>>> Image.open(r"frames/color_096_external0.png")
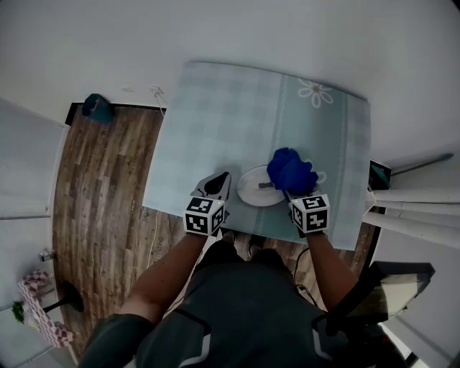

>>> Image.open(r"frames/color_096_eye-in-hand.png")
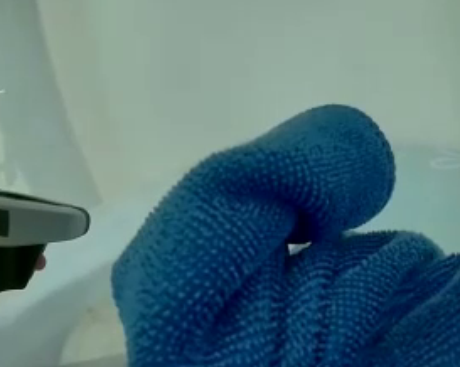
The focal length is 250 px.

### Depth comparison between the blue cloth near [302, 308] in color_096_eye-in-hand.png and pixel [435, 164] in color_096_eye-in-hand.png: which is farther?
Pixel [435, 164] in color_096_eye-in-hand.png

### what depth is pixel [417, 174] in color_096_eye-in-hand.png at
0.279 m

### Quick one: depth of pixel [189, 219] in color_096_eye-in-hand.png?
0.056 m

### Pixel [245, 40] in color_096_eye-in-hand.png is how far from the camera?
0.575 m

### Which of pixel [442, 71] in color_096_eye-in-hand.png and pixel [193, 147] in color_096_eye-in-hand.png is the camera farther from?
Pixel [193, 147] in color_096_eye-in-hand.png

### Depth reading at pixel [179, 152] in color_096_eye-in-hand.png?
0.996 m

